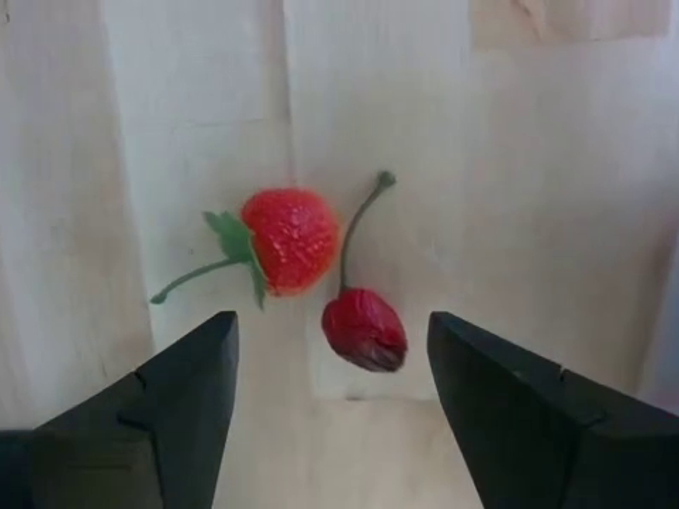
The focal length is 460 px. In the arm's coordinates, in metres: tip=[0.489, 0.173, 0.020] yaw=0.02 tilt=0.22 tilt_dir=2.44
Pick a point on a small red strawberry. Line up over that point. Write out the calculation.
Small red strawberry: pixel (280, 239)
Going straight down, the gripper lands at: (349, 324)
Gap right in the picture ~ -0.017 m
Gap up in the picture ~ 0.020 m
Picture right, in the arm's axes = (cos(yaw), sin(yaw)) = (cos(0.02), sin(0.02)) = (1.000, 0.020)
Picture up, in the arm's axes = (-sin(yaw), cos(yaw)) = (-0.020, 1.000)
Move = gap right * picture right + gap up * picture up = -0.017 * (1.000, 0.020) + 0.020 * (-0.020, 1.000) = (-0.017, 0.020) m
Goal = tip + move = (0.489, 0.173) + (-0.017, 0.020) = (0.472, 0.193) m
Length of the move = sqrt((-0.017)**2 + 0.020**2) = 0.026 m
Lined up before moving (within 0.02 m)? 0.026 >= 0.02, so no
